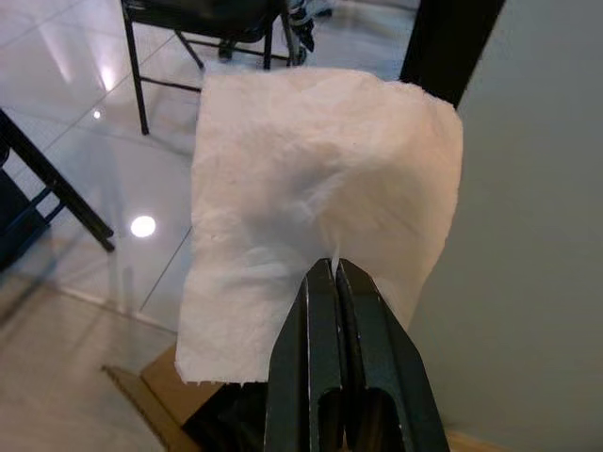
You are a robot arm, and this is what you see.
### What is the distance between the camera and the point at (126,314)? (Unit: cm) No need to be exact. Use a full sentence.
The distance between the camera and the point at (126,314) comes out to 85 cm.

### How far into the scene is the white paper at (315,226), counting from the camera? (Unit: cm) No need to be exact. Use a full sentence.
The white paper at (315,226) has a depth from the camera of 11 cm.

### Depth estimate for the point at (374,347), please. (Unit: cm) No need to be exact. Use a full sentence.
The distance from the camera to the point at (374,347) is 7 cm.

